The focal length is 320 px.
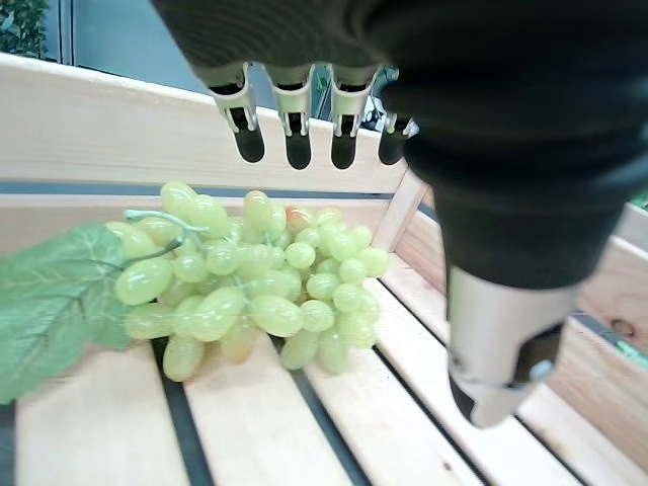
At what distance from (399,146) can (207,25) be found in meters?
0.115

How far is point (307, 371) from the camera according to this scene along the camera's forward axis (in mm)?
232

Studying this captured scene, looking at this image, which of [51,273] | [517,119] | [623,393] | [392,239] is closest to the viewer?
[517,119]

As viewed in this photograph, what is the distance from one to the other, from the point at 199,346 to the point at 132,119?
14.5 cm

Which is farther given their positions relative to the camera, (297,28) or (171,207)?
(171,207)

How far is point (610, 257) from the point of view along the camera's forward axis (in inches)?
11.12

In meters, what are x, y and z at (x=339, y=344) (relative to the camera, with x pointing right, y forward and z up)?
(0.006, 0.235, -0.062)

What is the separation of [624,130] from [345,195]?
315 mm

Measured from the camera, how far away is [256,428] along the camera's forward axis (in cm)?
18.4

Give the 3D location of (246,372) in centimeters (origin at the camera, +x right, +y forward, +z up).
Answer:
(-5.6, 21.2, -7.4)

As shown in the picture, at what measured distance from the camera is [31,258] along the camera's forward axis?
16.7 cm

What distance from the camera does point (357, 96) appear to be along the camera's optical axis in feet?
0.460

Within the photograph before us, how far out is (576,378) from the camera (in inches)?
11.75

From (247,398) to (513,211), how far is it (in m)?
0.192

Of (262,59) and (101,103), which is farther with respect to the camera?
(101,103)

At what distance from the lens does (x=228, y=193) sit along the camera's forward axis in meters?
0.258

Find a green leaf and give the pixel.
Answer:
(73,294)

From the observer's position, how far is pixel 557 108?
4.3 cm
